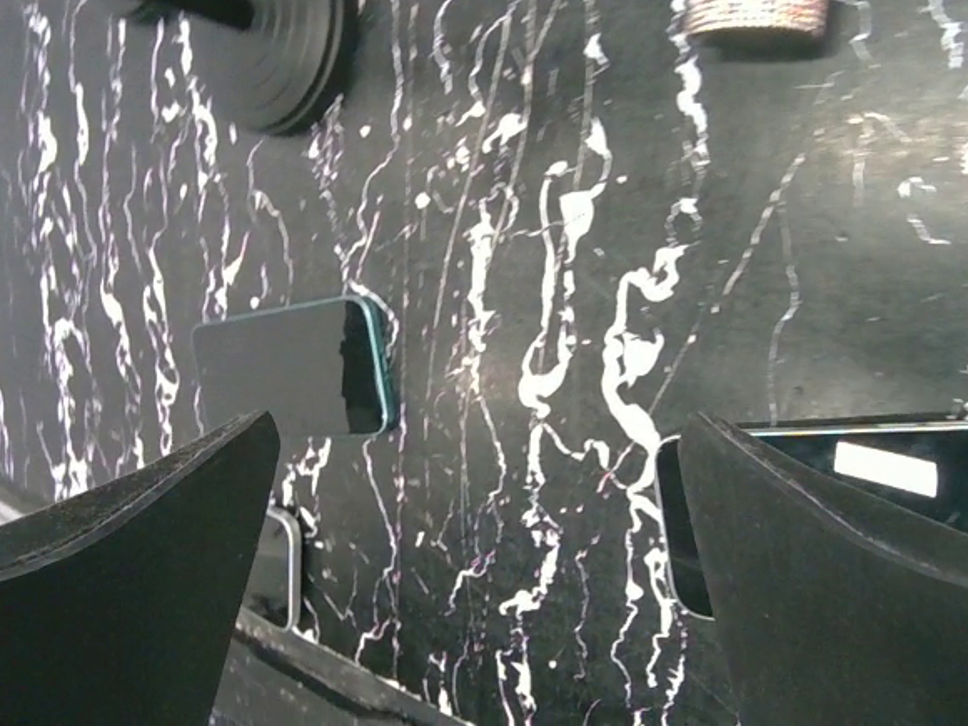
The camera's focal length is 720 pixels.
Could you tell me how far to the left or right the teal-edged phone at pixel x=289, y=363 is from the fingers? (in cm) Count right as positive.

-10.6

